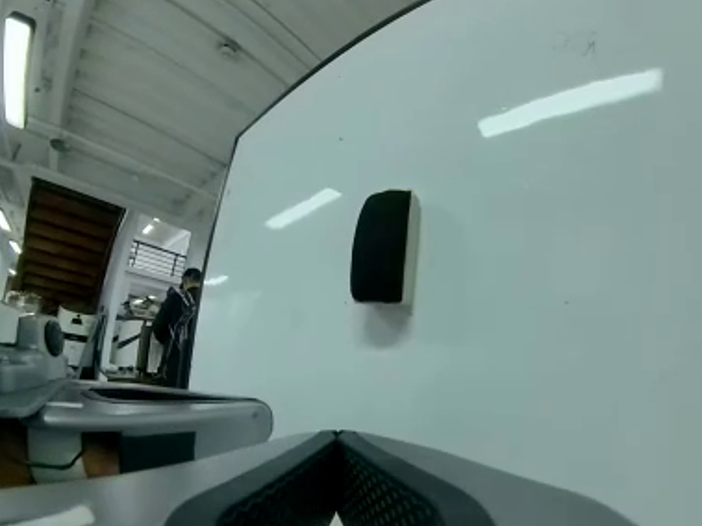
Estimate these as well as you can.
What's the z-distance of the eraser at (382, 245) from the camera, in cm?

Close to 23.8 centimetres.

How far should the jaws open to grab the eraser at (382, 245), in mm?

Looks like 58 millimetres.

